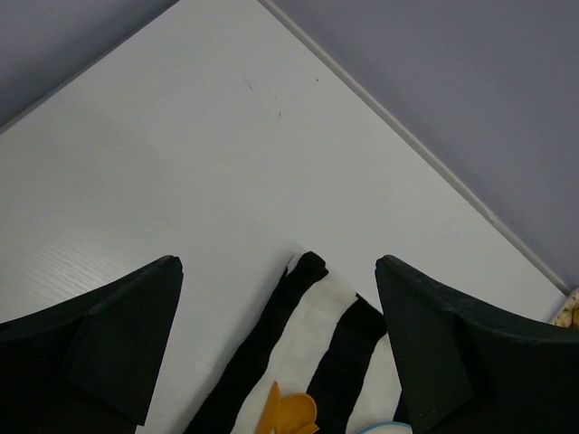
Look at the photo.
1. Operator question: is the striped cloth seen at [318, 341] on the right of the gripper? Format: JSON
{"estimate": true}
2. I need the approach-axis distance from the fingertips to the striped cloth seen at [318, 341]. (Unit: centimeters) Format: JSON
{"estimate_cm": 6}
